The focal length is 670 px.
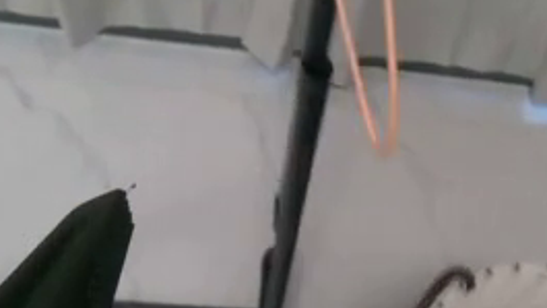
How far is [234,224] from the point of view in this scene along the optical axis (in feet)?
4.21

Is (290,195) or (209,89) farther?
(209,89)

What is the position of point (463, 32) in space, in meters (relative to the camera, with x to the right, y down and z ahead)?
(0.410, -0.262, 1.439)

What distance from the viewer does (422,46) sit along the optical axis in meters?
1.47

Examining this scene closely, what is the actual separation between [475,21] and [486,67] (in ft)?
0.44

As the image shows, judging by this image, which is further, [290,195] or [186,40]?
[186,40]

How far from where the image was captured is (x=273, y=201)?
1.31 metres

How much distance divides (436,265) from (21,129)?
856 mm

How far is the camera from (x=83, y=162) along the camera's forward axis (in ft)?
4.35

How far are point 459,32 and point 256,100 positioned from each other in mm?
460

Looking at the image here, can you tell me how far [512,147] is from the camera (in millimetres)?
1447

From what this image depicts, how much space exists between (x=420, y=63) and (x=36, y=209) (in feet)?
2.83

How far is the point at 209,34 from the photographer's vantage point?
58.85 inches

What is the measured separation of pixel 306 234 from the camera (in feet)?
4.20

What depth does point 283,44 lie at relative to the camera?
141.4cm

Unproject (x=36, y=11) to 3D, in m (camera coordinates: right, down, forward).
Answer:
(-0.495, -0.295, 1.475)

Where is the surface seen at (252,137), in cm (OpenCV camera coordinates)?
(-4.1, -3.2, 139.7)

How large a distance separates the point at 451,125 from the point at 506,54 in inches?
8.11

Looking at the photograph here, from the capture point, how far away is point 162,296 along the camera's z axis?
1.19 m

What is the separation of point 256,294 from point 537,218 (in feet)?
2.03
